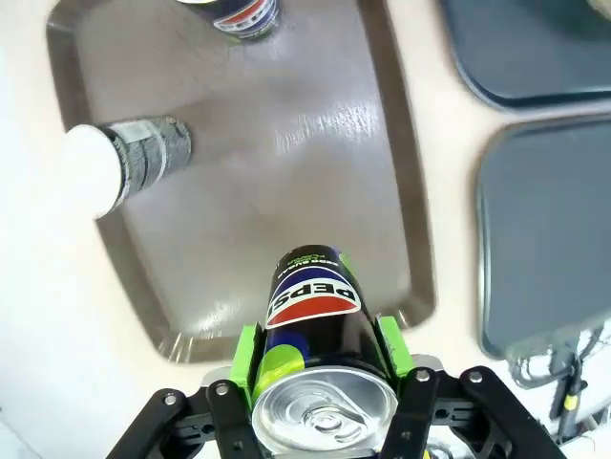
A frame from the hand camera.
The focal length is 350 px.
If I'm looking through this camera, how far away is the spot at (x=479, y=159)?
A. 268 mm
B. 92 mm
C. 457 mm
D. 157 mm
A. 268 mm
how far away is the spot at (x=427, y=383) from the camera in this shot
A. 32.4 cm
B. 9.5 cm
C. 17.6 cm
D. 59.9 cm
B. 9.5 cm
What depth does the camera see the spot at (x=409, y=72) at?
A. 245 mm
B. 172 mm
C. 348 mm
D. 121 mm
A. 245 mm
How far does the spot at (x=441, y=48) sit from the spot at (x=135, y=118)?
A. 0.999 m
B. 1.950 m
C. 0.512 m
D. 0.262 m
D. 0.262 m
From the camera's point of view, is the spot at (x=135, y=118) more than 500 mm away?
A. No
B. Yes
A. No
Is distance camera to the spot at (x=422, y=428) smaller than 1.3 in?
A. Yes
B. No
B. No
